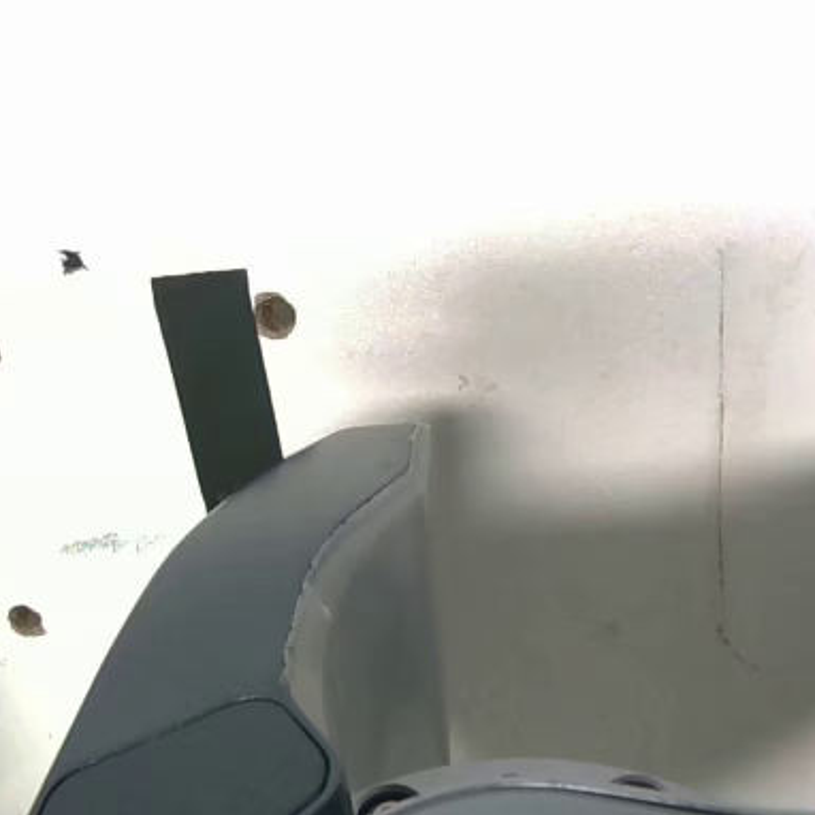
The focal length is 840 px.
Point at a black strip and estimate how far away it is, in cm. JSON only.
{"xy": [203, 308], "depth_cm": 16.9}
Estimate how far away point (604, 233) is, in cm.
15.7
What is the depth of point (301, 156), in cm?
15.6
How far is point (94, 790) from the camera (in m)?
0.07
